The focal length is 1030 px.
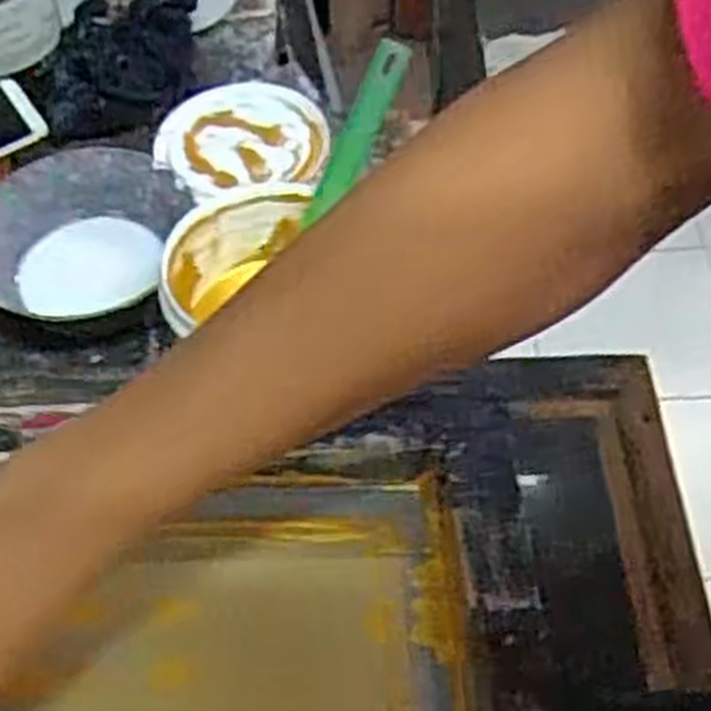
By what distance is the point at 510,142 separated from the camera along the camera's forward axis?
322 mm

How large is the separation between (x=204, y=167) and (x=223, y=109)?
0.195ft

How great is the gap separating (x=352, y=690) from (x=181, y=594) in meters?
0.08

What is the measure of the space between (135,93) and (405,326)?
23.45 inches

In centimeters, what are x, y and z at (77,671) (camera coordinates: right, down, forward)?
(-11.5, 13.2, 40.7)

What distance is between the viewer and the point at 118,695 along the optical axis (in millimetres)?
403

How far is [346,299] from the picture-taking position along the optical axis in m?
0.33

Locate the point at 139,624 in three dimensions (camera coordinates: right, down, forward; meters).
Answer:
(-0.091, 0.114, 0.420)

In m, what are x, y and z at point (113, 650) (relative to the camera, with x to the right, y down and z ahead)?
(-0.101, 0.124, 0.413)

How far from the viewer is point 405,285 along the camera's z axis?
12.96 inches

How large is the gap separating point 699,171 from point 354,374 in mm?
117

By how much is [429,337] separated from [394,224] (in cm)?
3.8

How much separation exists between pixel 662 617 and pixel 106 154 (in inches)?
19.32

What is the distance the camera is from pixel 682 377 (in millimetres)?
1711

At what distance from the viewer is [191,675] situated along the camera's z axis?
1.354ft

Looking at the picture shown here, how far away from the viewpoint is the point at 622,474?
0.49 m

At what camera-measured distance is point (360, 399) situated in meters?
0.34

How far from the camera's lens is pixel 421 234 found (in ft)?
1.06
